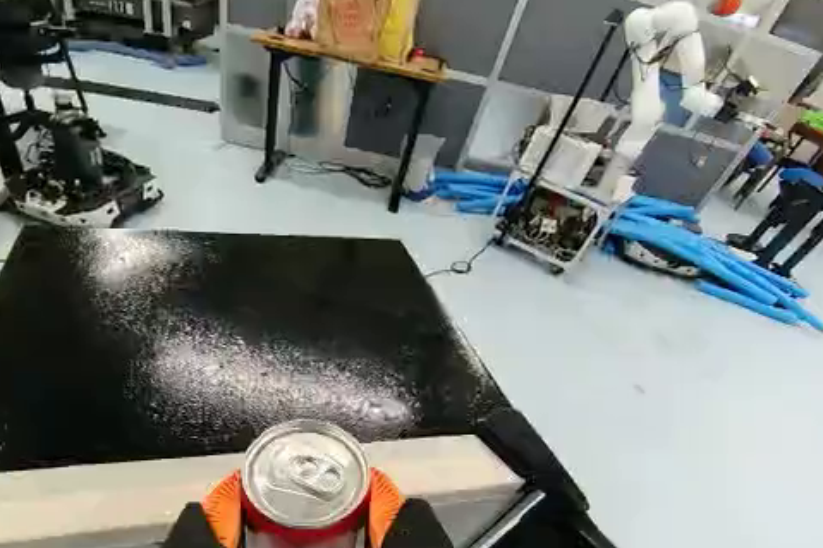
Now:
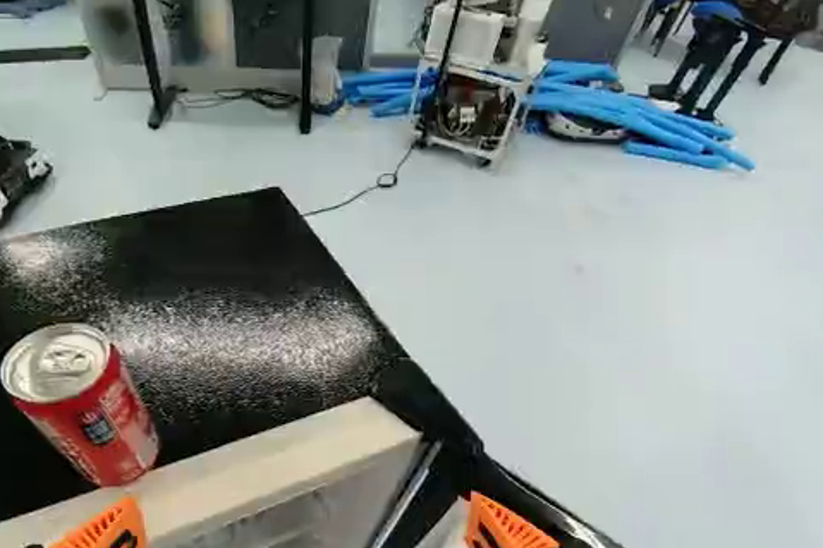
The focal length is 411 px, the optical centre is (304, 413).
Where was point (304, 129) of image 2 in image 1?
[392, 209]
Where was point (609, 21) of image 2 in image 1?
[700, 169]
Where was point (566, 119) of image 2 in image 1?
[642, 248]
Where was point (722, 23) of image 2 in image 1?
[809, 189]
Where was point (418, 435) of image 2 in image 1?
[519, 482]
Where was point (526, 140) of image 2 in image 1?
[600, 259]
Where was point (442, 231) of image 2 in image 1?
[507, 323]
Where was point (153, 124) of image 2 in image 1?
[259, 178]
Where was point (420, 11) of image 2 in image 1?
[521, 128]
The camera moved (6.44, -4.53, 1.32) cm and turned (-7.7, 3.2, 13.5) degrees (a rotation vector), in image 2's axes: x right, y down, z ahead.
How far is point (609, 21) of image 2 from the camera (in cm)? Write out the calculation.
Same point in image 1: (700, 169)
Lens distortion: too large to triangulate
Depth by eye: about 257.8 cm
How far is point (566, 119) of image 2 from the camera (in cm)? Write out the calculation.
Same point in image 1: (642, 248)
Lens distortion: small
With the camera's turn undone = (642, 248) rotated by (7.7, -3.2, -13.5) degrees = (574, 112)
Disparity in x = 574 - 566 = 8 px, too small to triangulate
Depth by eye: about 258.0 cm
